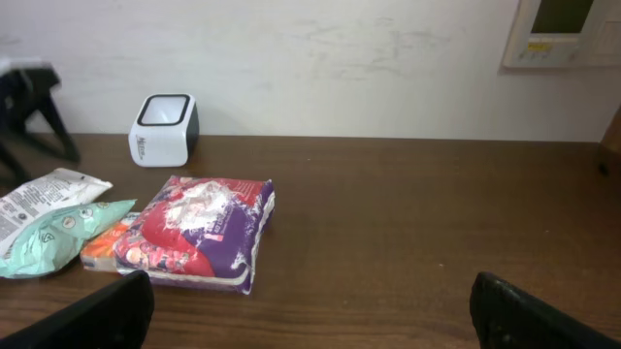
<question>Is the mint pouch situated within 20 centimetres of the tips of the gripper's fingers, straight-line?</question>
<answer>no</answer>
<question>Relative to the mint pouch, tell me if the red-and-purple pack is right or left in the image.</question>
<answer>right</answer>
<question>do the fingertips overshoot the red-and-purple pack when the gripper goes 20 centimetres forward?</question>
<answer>yes</answer>
